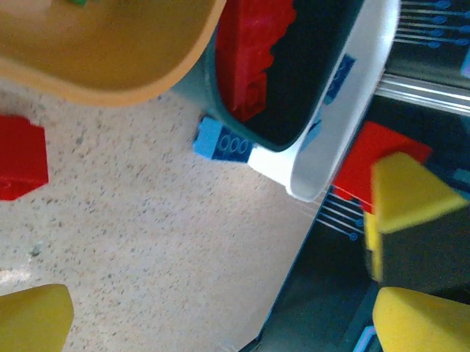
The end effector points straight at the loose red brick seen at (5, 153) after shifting 0.093 m left and 0.027 m up.
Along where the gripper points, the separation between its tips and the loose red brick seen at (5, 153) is 0.053 m.
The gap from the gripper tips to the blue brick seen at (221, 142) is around 0.174 m.
